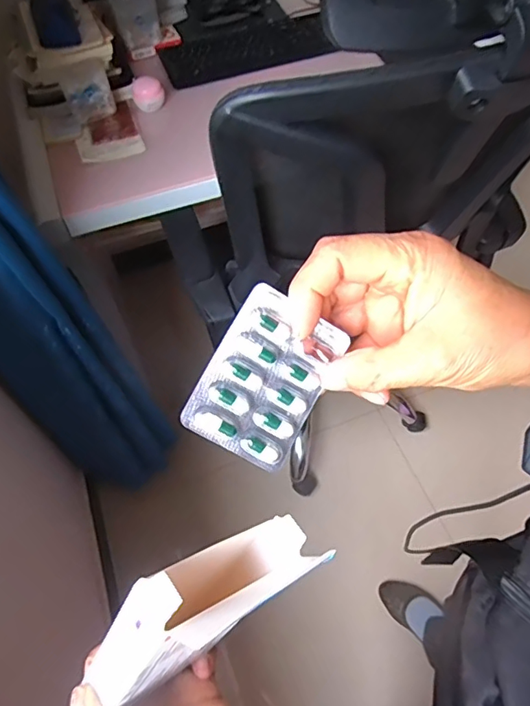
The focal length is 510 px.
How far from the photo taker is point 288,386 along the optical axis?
249 mm

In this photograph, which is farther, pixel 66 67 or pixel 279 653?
pixel 279 653

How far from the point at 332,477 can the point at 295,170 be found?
943mm

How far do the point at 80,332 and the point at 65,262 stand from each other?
300 millimetres

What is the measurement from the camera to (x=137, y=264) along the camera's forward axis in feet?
5.251

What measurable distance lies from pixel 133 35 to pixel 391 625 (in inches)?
54.47

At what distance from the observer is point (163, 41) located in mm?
1047

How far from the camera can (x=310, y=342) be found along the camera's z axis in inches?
9.84

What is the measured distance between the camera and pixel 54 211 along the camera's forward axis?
819mm

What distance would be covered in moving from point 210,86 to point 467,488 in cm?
110.2

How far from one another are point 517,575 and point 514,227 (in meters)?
0.707

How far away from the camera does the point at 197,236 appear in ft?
2.720

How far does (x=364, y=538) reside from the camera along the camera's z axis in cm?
123.3

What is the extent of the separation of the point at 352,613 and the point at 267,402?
1083 millimetres

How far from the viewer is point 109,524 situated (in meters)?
1.227

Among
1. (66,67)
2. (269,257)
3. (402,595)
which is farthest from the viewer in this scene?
(402,595)

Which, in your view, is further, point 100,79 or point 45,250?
point 100,79

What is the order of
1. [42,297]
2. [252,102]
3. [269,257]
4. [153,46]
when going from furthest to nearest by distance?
1. [153,46]
2. [42,297]
3. [269,257]
4. [252,102]

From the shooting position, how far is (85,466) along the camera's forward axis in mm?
1169

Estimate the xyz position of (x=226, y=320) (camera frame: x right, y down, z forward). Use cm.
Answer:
(-5.8, -4.8, 75.4)

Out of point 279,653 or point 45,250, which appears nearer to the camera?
point 45,250

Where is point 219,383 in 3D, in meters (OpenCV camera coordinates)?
(-0.022, 0.014, 0.243)

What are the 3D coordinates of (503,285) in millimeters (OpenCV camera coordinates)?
(107, -30, 228)
